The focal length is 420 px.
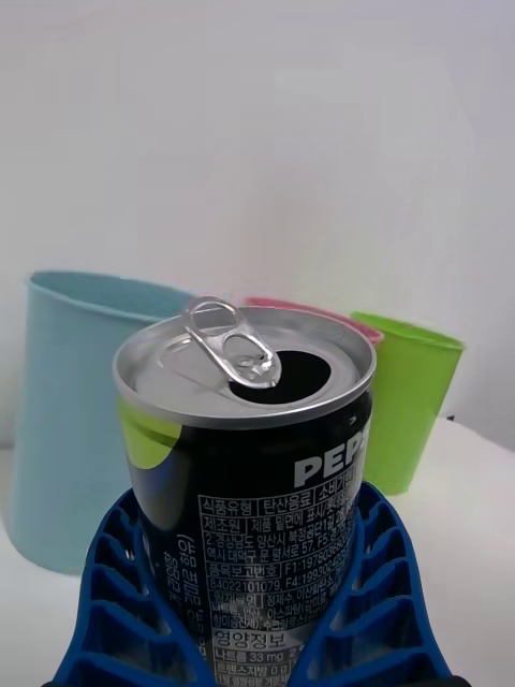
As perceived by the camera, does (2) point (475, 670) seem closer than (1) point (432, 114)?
Yes

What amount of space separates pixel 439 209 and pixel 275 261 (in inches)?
13.37

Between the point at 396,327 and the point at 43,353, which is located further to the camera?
the point at 396,327

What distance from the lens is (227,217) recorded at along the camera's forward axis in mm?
527

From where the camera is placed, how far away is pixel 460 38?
617mm

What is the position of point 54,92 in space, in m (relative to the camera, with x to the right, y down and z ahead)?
(-0.192, -0.241, 0.397)

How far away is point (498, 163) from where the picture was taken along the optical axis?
75.7 centimetres

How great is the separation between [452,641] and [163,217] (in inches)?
19.96

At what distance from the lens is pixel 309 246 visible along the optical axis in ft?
1.99

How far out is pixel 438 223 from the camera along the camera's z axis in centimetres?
73.0

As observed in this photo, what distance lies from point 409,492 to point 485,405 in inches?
22.46

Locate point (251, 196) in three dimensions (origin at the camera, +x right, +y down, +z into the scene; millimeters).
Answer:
(-6, -189, 535)

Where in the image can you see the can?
(252, 483)

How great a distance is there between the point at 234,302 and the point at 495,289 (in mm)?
628

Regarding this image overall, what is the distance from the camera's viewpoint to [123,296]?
1.394 ft

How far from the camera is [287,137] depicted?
536 millimetres

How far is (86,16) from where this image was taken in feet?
1.29

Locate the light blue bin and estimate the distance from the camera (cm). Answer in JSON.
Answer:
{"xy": [64, 419], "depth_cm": 30.5}
